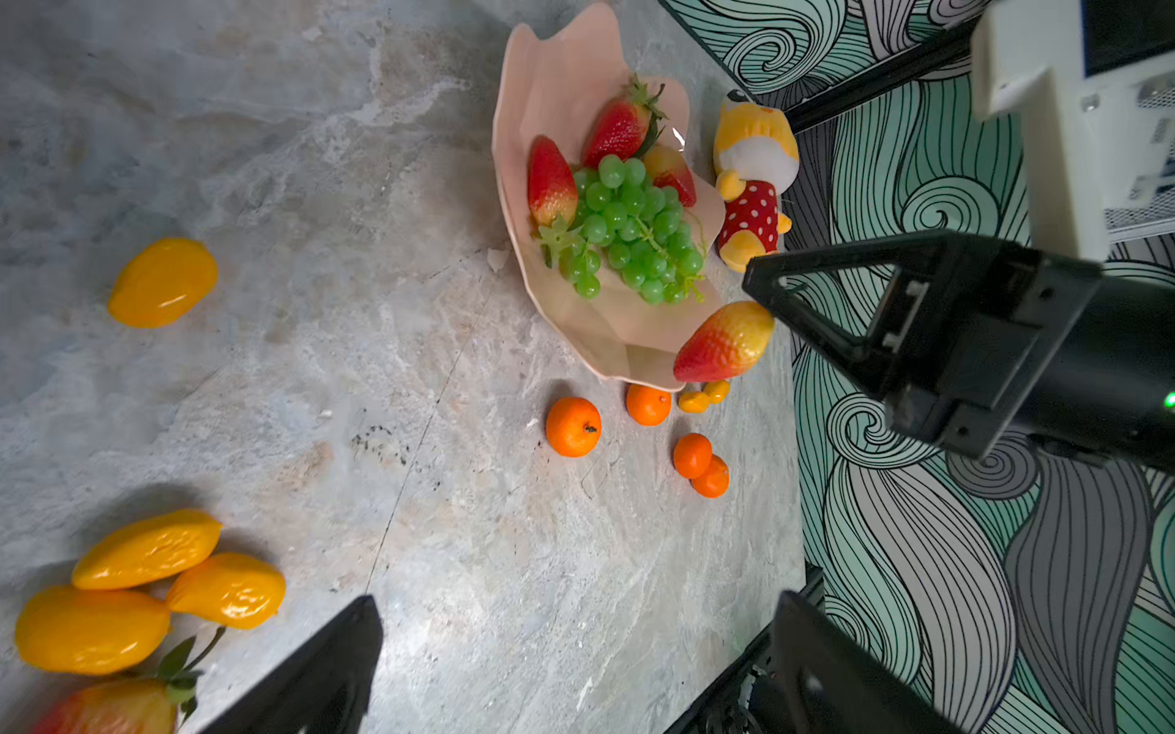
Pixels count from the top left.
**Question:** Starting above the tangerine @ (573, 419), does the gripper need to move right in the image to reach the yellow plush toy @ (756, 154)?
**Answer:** yes

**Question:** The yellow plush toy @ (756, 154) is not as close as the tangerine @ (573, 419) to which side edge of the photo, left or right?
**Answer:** left

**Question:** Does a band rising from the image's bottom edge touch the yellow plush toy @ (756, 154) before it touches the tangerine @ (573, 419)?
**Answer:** no

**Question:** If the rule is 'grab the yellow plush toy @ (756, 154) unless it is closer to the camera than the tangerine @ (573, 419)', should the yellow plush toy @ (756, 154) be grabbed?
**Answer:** yes

